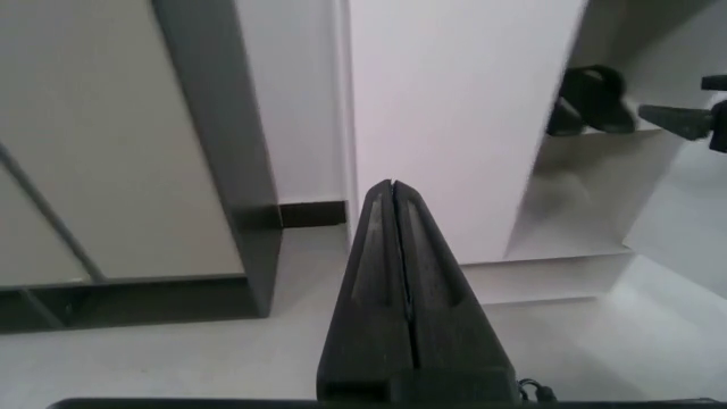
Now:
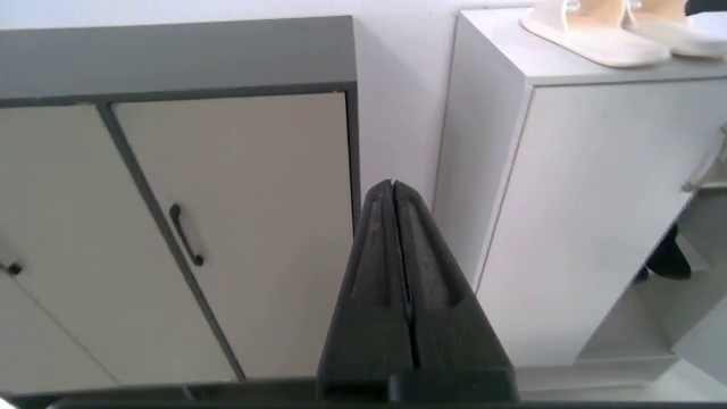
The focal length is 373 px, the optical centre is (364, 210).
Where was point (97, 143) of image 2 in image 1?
out of view
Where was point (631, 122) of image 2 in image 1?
out of view
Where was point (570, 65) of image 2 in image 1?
out of view
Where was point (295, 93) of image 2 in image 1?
out of view
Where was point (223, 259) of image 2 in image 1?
[11, 85]
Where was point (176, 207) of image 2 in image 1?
out of view
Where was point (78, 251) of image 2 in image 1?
out of view
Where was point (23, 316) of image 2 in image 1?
out of view
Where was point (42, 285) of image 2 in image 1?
out of view
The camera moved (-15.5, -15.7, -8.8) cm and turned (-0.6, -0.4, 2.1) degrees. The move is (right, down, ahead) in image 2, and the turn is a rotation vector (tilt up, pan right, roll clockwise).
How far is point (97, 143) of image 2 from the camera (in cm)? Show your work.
In image 1: out of view, so can't triangulate
Depth by eye: about 31.3 cm
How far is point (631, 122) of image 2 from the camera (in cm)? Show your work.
In image 1: out of view, so can't triangulate
Depth by eye: about 32.6 cm
